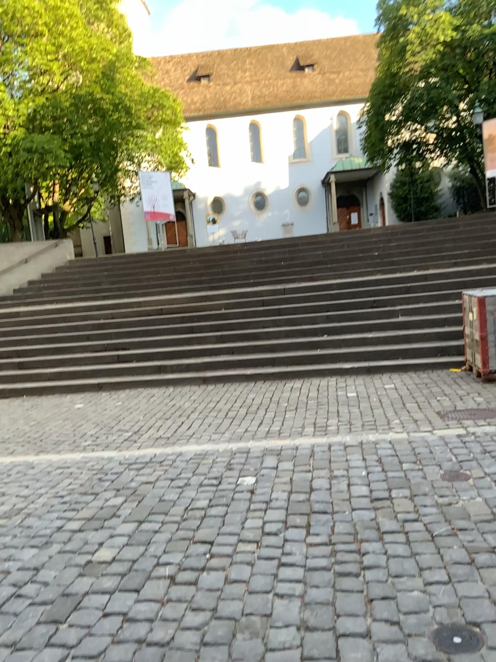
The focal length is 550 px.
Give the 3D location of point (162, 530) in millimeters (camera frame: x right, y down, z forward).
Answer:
(-489, 1197, 3188)

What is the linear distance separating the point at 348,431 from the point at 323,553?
2.26 m

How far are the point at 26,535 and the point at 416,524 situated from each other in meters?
2.28

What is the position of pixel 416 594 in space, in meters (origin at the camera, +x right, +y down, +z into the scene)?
(0.70, 1.12, 2.27)

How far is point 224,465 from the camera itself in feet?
14.4

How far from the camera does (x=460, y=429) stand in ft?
15.3

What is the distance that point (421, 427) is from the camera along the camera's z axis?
4.84 metres

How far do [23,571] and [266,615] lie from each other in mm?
1376

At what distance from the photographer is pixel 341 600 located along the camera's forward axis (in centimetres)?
229

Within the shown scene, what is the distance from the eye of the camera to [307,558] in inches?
106

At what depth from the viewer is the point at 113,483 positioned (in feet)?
13.7

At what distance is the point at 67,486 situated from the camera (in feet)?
13.8

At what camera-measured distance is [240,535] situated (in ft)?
9.90

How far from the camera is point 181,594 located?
244cm

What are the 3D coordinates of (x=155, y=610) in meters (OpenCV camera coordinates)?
(-0.39, 1.22, 2.35)
